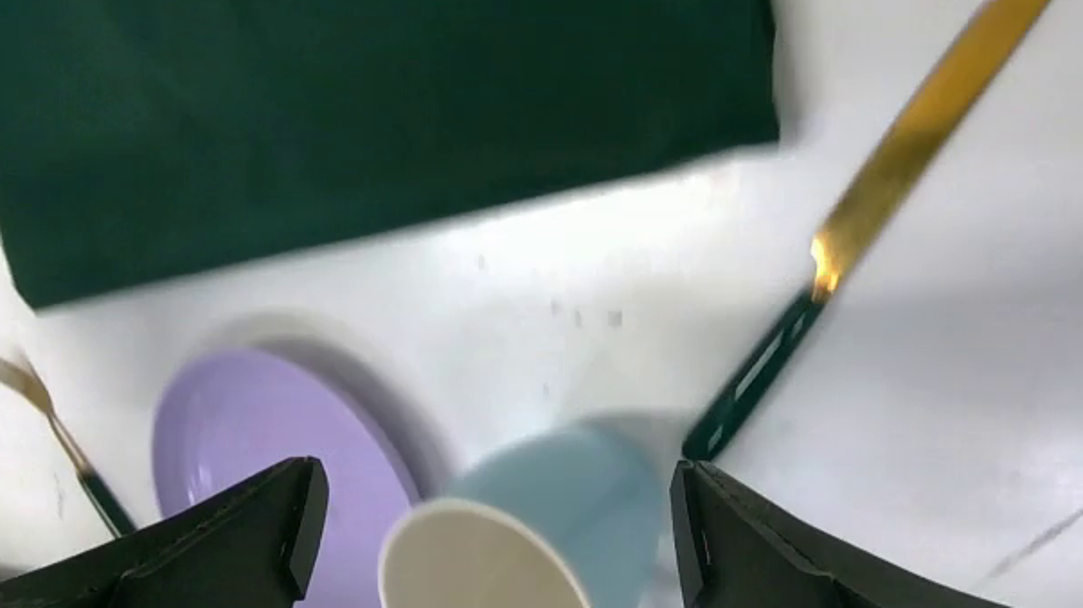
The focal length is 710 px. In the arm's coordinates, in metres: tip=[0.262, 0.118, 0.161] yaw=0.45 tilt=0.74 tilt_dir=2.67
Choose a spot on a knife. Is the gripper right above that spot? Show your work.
Knife: at (977, 56)
Where the gripper would land: (693, 336)
Offset right in the image ≈ 0.079 m
Offset up in the image ≈ 0.094 m
Image right, in the arm's axes = (cos(yaw), sin(yaw)) = (cos(0.45), sin(0.45)) = (0.900, 0.435)
Image up, in the arm's axes = (-sin(yaw), cos(yaw)) = (-0.435, 0.900)
Move = offset right · image right + offset up · image up = 0.079 · (0.900, 0.435) + 0.094 · (-0.435, 0.900) = (0.030, 0.119) m
New position = tip + move = (0.262, 0.118) + (0.030, 0.119) = (0.292, 0.237) m
Length of the move = √(0.030² + 0.119²) = 0.123 m
Lined up (within 0.02 m)? 0.123 ≥ 0.02, so no
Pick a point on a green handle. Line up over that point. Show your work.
Green handle: at (742, 394)
Where the gripper would land: (693, 336)
Offset right in the image ≈ 0.021 m
Offset up in the image ≈ -0.018 m
Image right, in the arm's axes = (cos(yaw), sin(yaw)) = (cos(0.45), sin(0.45)) = (0.900, 0.435)
Image up, in the arm's axes = (-sin(yaw), cos(yaw)) = (-0.435, 0.900)
Move = offset right · image right + offset up · image up = 0.021 · (0.900, 0.435) + (-0.018) · (-0.435, 0.900) = (0.027, -0.007) m
New position = tip + move = (0.262, 0.118) + (0.027, -0.007) = (0.289, 0.111) m
Length of the move = √(0.027² + (-0.007)²) = 0.028 m
Lined up before the move (within 0.02 m)? 0.028 ≥ 0.02, so no
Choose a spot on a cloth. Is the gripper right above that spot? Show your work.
Cloth: at (186, 116)
Where the gripper would land: (693, 336)
Offset right in the image ≈ -0.253 m
Offset up in the image ≈ 0.087 m
Image right, in the arm's axes = (cos(yaw), sin(yaw)) = (cos(0.45), sin(0.45)) = (0.900, 0.435)
Image up, in the arm's axes = (-sin(yaw), cos(yaw)) = (-0.435, 0.900)
Move = offset right · image right + offset up · image up = -0.253 · (0.900, 0.435) + 0.087 · (-0.435, 0.900) = (-0.266, -0.032) m
New position = tip + move = (0.262, 0.118) + (-0.266, -0.032) = (-0.004, 0.086) m
Length of the move = √((-0.266)² + (-0.032)²) = 0.268 m
Lined up (within 0.02 m)? 0.268 ≥ 0.02, so no
